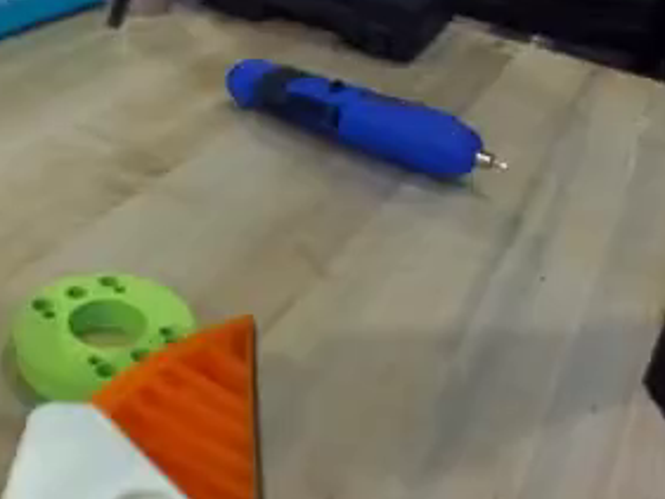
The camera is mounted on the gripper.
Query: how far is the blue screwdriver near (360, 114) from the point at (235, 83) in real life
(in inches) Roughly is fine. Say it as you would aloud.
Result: four inches
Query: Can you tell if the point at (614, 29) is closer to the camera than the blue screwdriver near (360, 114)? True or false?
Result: false
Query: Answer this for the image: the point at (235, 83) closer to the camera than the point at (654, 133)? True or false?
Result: true
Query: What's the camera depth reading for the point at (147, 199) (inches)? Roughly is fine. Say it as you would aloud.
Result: twenty-two inches
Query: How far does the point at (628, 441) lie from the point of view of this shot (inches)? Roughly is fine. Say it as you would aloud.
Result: seventeen inches
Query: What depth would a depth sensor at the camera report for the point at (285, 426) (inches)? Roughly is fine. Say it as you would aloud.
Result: sixteen inches
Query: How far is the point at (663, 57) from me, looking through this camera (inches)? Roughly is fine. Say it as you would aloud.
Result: seventy inches
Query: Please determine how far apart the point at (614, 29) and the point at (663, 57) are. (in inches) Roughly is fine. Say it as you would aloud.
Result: five inches
